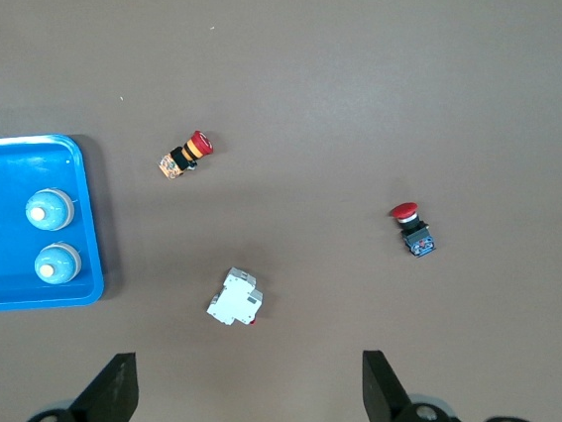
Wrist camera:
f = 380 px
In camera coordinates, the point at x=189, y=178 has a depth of 23 inches.
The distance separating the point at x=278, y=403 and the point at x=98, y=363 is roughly 12 inches.
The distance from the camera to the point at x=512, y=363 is 25 inches.
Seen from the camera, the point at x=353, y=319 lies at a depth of 25 inches.
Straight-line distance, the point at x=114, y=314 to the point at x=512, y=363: 26 inches.
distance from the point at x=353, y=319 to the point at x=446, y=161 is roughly 11 inches
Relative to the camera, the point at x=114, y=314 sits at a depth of 25 inches.
